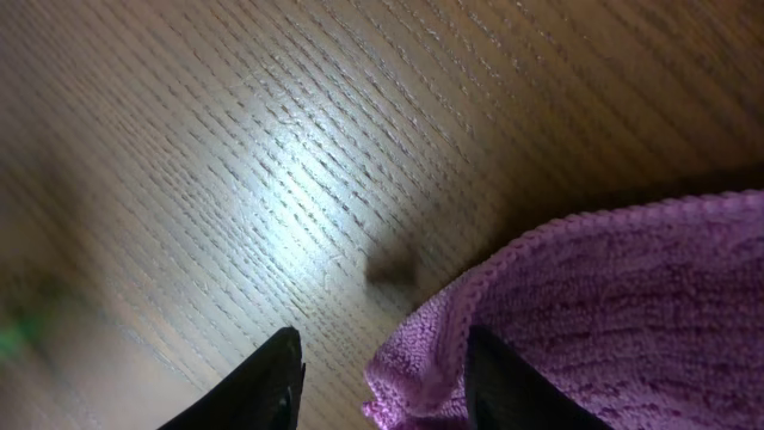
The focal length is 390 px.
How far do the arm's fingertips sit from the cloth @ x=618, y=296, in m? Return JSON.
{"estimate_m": 0.059}
